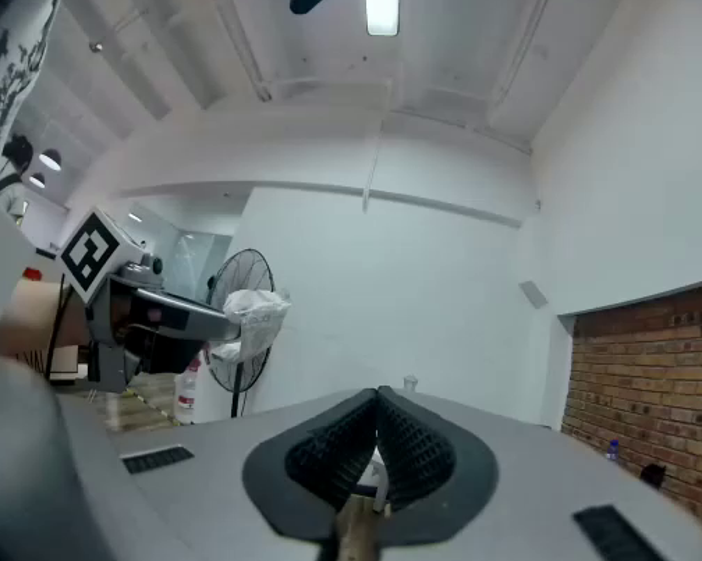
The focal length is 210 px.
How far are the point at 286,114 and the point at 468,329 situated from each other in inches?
116.90

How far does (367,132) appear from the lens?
1877 millimetres

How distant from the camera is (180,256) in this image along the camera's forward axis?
3.673 metres

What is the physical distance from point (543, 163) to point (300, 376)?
2828mm

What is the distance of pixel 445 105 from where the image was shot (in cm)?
171.3

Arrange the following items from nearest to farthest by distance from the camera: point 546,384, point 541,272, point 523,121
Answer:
point 546,384
point 541,272
point 523,121

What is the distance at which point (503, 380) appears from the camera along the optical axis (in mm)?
1214

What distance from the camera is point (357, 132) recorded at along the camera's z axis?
1895 mm

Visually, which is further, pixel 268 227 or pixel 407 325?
pixel 268 227

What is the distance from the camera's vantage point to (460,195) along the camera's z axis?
1.557 m

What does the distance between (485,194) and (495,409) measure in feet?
5.757

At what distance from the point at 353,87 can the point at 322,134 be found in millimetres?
706

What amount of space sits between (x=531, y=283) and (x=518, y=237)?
1.538ft

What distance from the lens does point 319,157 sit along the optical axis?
6.143 feet

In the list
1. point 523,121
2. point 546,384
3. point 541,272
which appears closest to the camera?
point 546,384

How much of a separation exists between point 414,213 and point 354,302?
0.875m

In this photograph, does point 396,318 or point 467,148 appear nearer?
point 396,318

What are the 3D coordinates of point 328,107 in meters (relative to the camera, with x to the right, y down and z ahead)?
(-0.313, -2.004, 2.057)

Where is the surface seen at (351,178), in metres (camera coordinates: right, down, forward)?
(-0.006, -0.895, 1.750)

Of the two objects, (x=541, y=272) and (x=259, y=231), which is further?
(x=259, y=231)

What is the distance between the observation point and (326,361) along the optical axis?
146.1 centimetres

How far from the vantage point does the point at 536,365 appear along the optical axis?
113.5cm

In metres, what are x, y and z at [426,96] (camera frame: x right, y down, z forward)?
(0.745, -1.944, 1.698)
